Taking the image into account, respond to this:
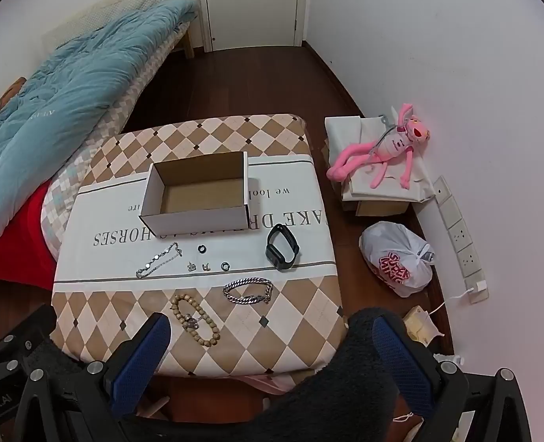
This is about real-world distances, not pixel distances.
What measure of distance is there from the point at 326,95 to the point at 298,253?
142.6cm

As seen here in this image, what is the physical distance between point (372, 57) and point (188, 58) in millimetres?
1691

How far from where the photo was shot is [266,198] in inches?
17.84

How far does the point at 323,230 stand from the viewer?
16.61 inches

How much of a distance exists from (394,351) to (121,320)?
1.340 ft

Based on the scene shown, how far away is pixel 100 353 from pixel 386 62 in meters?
1.37

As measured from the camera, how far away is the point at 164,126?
57.1 centimetres

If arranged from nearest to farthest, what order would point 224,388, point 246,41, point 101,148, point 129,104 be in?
point 101,148 < point 224,388 < point 129,104 < point 246,41

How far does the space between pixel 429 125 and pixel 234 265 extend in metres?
0.82

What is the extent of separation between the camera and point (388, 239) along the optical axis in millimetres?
774

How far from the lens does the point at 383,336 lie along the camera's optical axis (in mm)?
91

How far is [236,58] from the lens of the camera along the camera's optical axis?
1.77m

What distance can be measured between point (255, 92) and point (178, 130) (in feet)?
3.52

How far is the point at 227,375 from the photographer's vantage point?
0.30 meters

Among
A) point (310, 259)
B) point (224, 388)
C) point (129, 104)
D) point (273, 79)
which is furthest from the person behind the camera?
point (273, 79)

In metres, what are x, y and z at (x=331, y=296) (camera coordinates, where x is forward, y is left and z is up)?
(0.361, -0.095, -0.117)

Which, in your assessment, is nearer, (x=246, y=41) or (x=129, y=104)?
(x=129, y=104)

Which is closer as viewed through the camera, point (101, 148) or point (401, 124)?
point (101, 148)

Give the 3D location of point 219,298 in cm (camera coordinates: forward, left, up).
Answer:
(35.7, 8.2, -11.9)

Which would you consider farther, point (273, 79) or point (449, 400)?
point (273, 79)

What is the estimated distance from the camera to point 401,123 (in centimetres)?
76.8

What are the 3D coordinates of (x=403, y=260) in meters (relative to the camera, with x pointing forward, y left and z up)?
(0.672, -0.410, -0.113)

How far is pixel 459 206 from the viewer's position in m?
0.62
